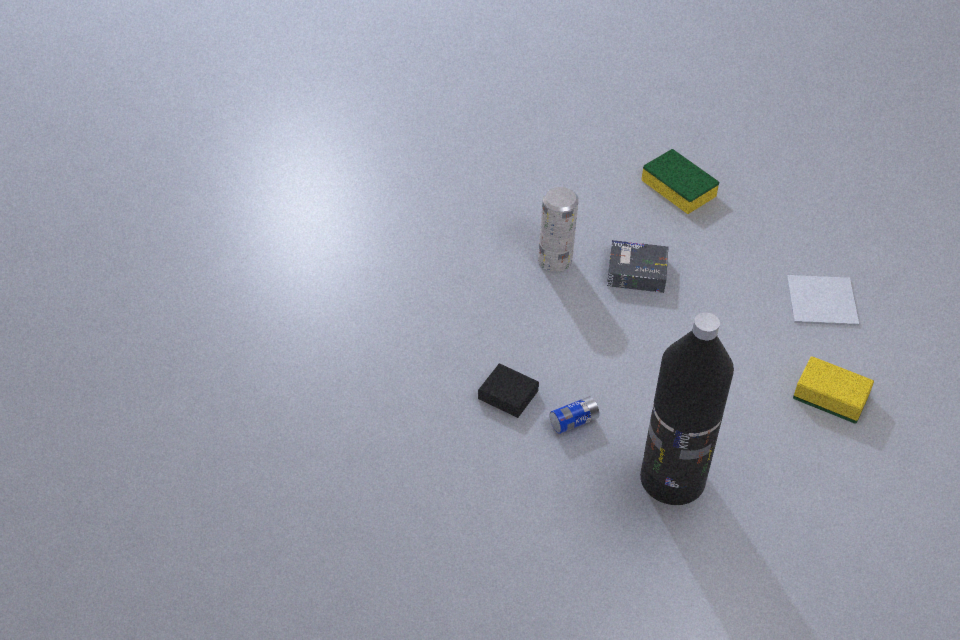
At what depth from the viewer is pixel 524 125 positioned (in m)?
2.318

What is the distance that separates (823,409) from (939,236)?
0.437 meters

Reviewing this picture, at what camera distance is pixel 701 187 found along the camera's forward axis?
2.173 meters

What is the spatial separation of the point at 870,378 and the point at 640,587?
1.647 feet

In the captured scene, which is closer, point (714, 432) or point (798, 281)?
point (714, 432)

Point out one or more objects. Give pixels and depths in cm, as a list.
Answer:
- box (508, 390): 189.3 cm
- can (558, 229): 201.1 cm

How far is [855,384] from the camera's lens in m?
1.900

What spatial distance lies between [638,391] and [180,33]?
1129 millimetres

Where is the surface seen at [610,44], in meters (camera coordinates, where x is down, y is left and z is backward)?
(-0.503, -0.238, -2.480)

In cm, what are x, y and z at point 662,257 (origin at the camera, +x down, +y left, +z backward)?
(-9.5, -27.8, -206.9)

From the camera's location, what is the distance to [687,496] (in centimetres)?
178.4

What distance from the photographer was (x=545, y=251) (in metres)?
2.055

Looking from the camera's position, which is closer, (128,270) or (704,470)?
(704,470)

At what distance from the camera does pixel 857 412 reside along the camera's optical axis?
187.8cm

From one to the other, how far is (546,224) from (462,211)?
0.662ft

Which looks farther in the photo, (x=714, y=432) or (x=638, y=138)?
(x=638, y=138)

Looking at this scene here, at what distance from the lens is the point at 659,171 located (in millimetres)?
2197

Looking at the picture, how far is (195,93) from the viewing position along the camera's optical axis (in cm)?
235.5
